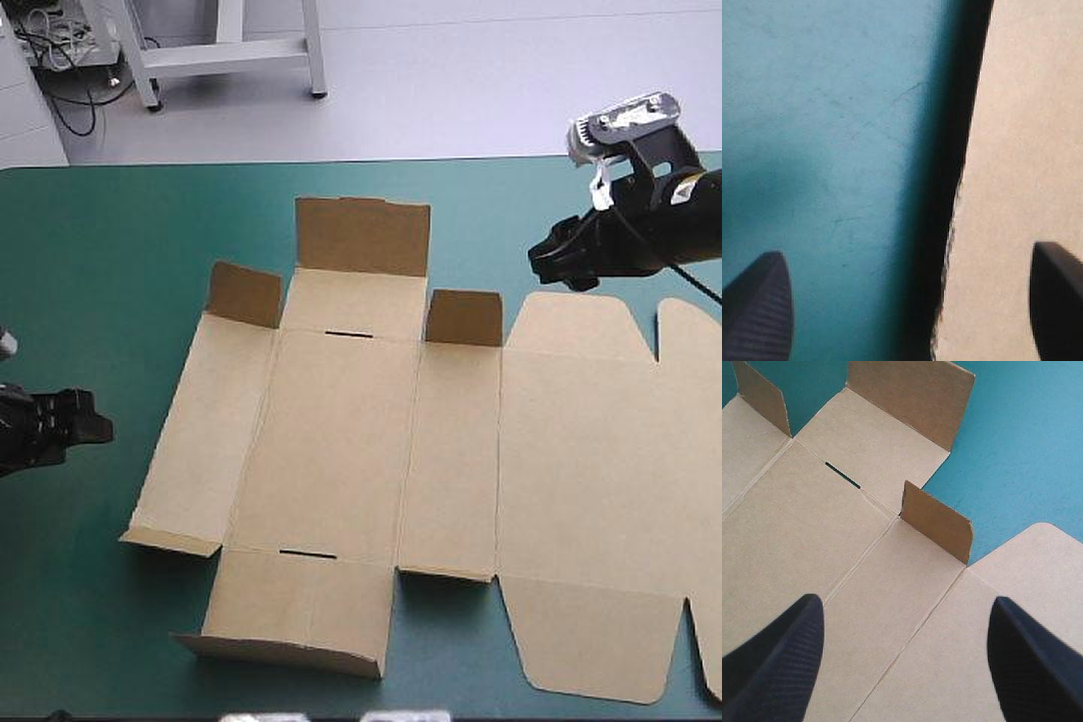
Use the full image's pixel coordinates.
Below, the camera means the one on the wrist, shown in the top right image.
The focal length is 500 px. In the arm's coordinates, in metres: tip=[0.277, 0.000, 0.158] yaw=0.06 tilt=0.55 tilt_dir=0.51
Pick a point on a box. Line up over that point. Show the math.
Box: pixel (1063, 136)
Where the gripper would land: (800, 210)
Error right in the image ~ 0.129 m
Error up in the image ~ 0.019 m
Image right, in the arm's axes = (cos(yaw), sin(yaw)) = (cos(0.06), sin(0.06)) = (0.998, 0.060)
Image up, in the arm's axes = (-sin(yaw), cos(yaw)) = (-0.060, 0.998)
Move = error right * image right + error up * image up = 0.129 * (0.998, 0.060) + 0.019 * (-0.060, 0.998) = (0.128, 0.027) m
Target = tip + move = (0.277, 0.000) + (0.128, 0.027) = (0.405, 0.027) m
Distance to move = sqrt(0.128**2 + 0.027**2) = 0.131 m
Lined up before moving (within 0.02 m)? 0.131 >= 0.02, so no
